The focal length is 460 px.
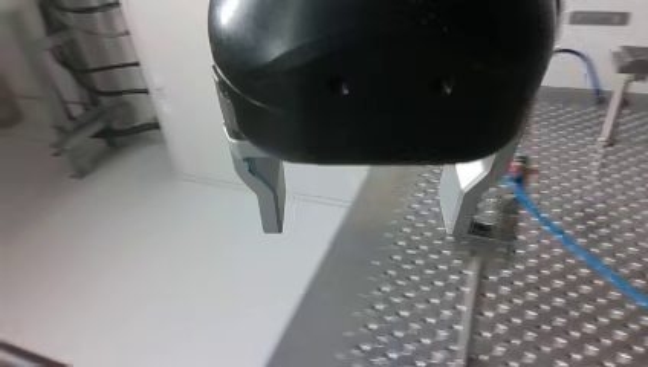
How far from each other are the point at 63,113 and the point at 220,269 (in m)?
1.006

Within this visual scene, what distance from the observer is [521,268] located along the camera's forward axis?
400 mm

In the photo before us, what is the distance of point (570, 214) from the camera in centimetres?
45.0

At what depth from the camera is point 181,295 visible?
1343mm

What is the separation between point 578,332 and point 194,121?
1.461 metres

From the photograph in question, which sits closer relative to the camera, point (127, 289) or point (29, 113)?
point (127, 289)

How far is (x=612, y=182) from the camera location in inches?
19.17

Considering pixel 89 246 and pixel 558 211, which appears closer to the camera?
pixel 558 211

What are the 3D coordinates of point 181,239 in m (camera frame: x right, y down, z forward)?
(-0.490, 0.137, 1.538)

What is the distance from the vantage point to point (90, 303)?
1.338 metres

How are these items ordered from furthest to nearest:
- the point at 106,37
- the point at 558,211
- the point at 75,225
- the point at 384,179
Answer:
the point at 106,37, the point at 75,225, the point at 384,179, the point at 558,211

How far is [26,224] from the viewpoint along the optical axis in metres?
1.655

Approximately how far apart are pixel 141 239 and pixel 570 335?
4.766ft

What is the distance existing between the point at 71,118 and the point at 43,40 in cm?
30.4

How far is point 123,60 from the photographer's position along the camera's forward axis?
1.847 metres

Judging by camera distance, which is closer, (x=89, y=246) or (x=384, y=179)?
(x=384, y=179)

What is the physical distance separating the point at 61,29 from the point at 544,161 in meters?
1.854

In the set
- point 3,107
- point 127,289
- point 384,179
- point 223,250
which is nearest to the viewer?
point 384,179

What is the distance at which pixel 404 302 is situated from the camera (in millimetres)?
374

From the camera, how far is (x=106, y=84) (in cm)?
191.4

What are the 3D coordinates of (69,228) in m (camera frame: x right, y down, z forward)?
(-0.902, 0.107, 1.620)

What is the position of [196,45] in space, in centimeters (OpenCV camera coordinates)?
(-40.0, -46.0, 140.3)

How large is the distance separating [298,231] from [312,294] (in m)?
1.144
